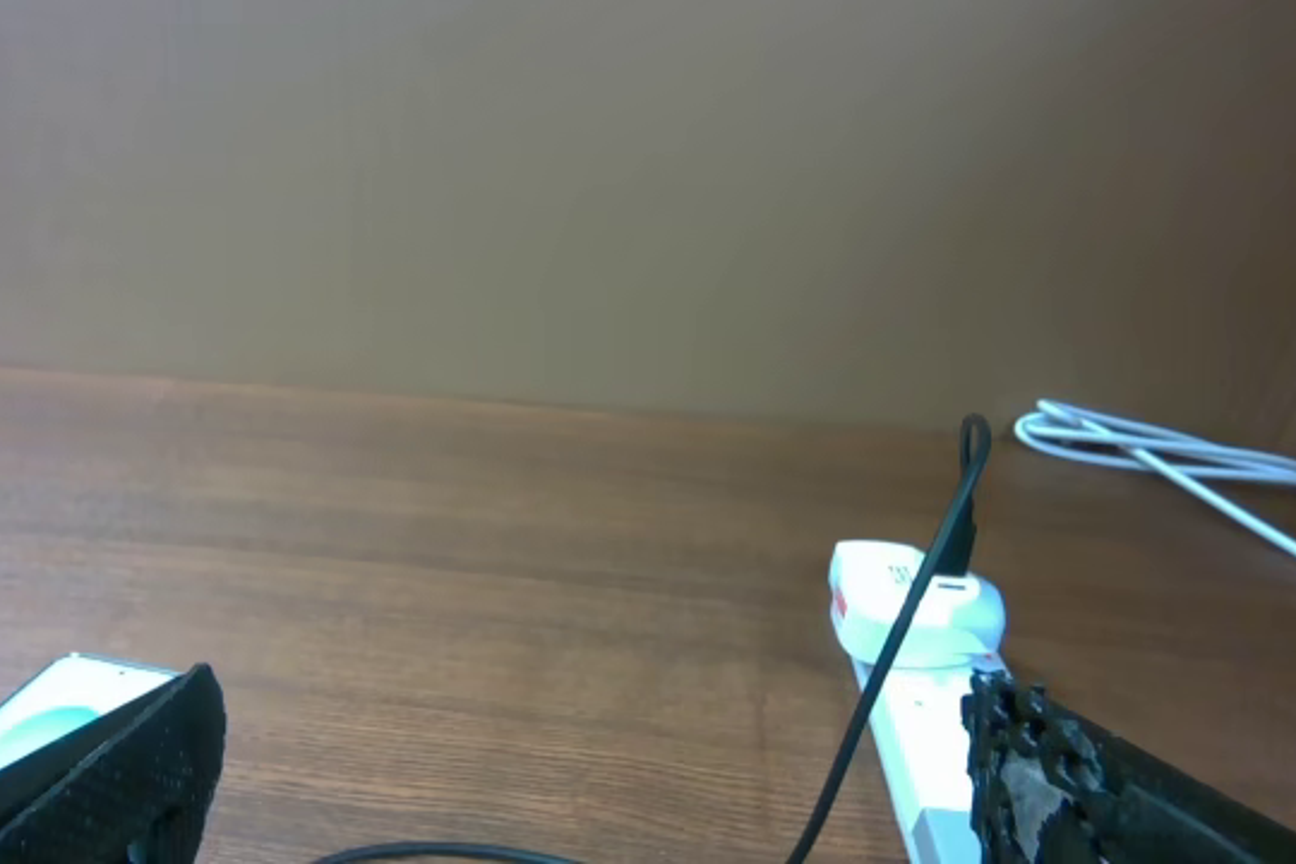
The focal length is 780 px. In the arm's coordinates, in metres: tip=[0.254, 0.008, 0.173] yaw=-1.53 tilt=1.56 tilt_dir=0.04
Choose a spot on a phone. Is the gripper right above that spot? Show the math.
Phone: at (87, 685)
Where the gripper would land: below the image
Gap right in the image ≈ -0.212 m
Gap up in the image ≈ 0.180 m
Image right, in the arm's axes = (cos(yaw), sin(yaw)) = (cos(-1.53), sin(-1.53)) = (0.041, -0.999)
Image up, in the arm's axes = (-sin(yaw), cos(yaw)) = (0.999, 0.041)
Move = gap right × image right + gap up × image up = -0.212 × (0.041, -0.999) + 0.180 × (0.999, 0.041) = (0.171, 0.219) m
Target = tip + move = (0.254, 0.008) + (0.171, 0.219) = (0.425, 0.227) m
Length of the move = √(0.171² + 0.219²) = 0.278 m
Lined up (within 0.02 m)? 0.278 ≥ 0.02, so no
